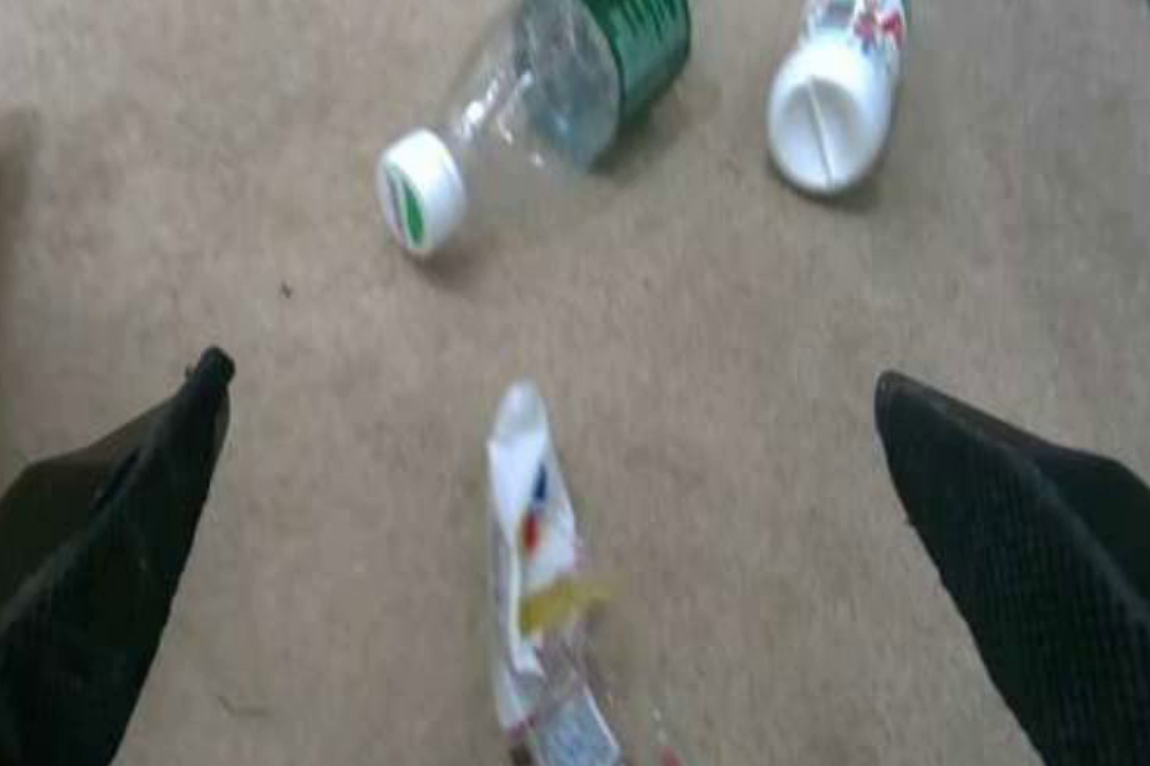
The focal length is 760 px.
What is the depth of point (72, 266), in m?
0.263
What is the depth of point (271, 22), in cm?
35.1
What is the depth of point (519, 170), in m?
0.290
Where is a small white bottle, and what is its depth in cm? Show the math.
Pixel: (833, 97)
Endpoints: (795, 49), (901, 75)
Apparent span = √((901 − 795)² + (75 − 49)²) = 109 px
Physical span ≈ 4.3 cm
Distance = focal length × physical span ÷ apparent span = 760 × 4.3 ÷ 109 = 30.0 cm
